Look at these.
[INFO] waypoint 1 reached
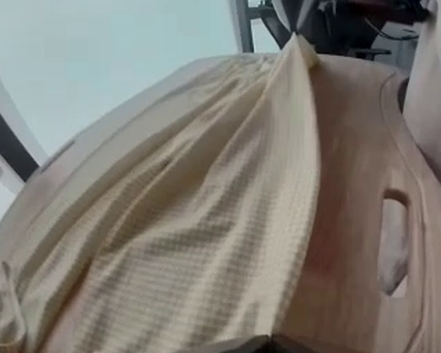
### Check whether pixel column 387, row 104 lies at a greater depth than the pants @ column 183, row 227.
Yes

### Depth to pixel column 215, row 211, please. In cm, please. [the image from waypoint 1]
20.2

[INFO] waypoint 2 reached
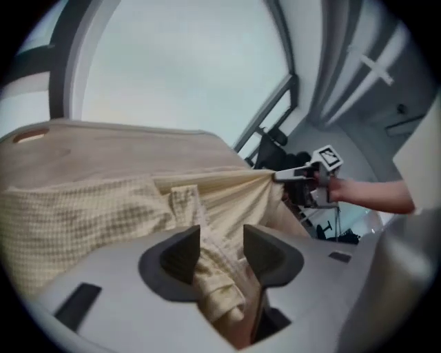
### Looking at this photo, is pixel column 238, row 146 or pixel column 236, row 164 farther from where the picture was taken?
pixel column 238, row 146

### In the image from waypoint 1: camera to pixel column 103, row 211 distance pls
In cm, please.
24.0

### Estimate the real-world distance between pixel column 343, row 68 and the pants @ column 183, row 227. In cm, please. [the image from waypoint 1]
57.7

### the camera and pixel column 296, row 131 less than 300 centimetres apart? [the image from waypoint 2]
Yes

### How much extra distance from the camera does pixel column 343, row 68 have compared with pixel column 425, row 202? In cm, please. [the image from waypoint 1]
34.3

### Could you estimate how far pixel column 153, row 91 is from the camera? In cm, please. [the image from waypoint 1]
64.1

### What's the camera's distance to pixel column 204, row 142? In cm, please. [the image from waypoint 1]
27.9

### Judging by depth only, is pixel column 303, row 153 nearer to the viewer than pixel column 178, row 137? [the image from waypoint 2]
No

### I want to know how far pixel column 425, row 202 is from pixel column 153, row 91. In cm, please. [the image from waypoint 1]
69.3

